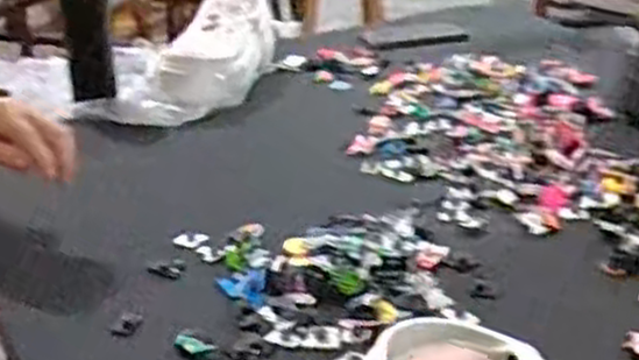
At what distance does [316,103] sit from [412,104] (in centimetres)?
12.5

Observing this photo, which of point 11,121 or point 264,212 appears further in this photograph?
point 264,212

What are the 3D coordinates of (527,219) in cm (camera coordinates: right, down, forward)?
(20.1, 4.0, 89.9)

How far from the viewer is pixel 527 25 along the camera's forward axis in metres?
1.492

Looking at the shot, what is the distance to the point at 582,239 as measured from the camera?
0.861 m

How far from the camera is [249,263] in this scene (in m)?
0.811

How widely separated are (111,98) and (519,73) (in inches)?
21.53

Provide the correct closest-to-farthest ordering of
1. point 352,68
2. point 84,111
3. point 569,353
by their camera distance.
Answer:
point 569,353
point 84,111
point 352,68

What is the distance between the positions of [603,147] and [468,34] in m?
0.494

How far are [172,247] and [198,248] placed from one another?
2.4 cm

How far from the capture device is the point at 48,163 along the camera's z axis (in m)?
0.763

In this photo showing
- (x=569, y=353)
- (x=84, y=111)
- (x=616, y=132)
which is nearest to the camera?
(x=569, y=353)

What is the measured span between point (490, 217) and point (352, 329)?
244 millimetres

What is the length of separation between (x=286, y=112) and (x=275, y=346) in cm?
52.3

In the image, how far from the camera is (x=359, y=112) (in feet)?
3.799

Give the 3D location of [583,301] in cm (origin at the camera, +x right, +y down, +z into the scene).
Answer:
(21.8, 10.1, 76.7)

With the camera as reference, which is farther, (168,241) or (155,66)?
(155,66)

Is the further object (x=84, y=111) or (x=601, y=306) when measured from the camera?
(x=84, y=111)

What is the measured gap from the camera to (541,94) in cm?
116.7

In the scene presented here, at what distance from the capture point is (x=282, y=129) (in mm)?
1120

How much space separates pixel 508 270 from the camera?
32.07 inches

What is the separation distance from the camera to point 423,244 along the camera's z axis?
2.772 feet

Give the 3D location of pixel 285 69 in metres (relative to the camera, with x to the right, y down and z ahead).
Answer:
(-0.050, -0.157, 1.307)
